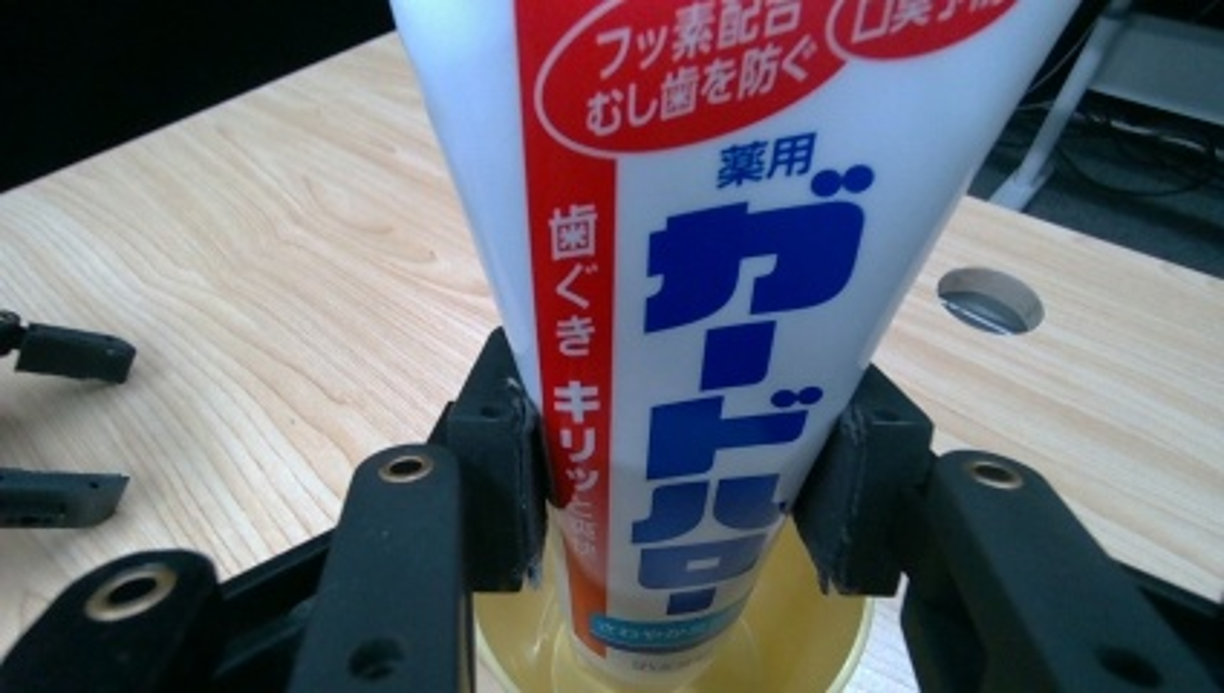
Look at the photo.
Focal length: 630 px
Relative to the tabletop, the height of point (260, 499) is 0.0 centimeters.
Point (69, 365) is 2.1 centimeters above the tabletop.
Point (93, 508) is 1.6 centimeters above the tabletop.
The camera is 22.8 centimeters above the tabletop.
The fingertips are 14.0 centimeters off the tabletop.
